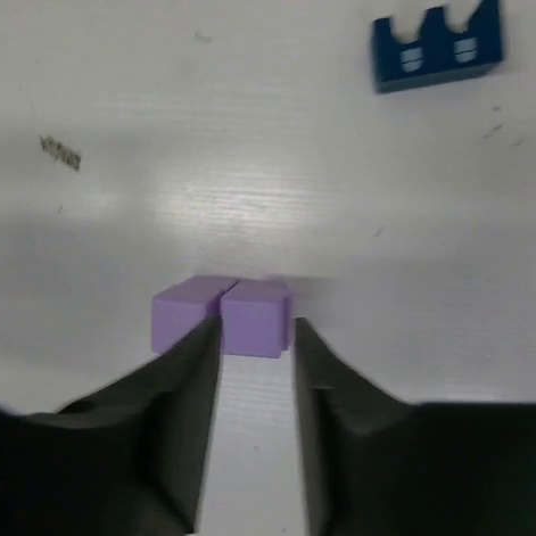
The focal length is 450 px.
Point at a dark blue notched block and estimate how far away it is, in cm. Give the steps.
Position in the image: (436, 46)
Opposite edges: (372, 56), (502, 34)
Size in pixels = sqrt((502 - 372)^2 + (56 - 34)^2) = 132 px
True size: about 5.9 cm
Distance = focal length * true size / size in pixels = 450 * 5.9 / 132 = 20.1 cm
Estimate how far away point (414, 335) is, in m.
0.264
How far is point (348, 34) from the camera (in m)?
0.243
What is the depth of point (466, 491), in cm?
3.0
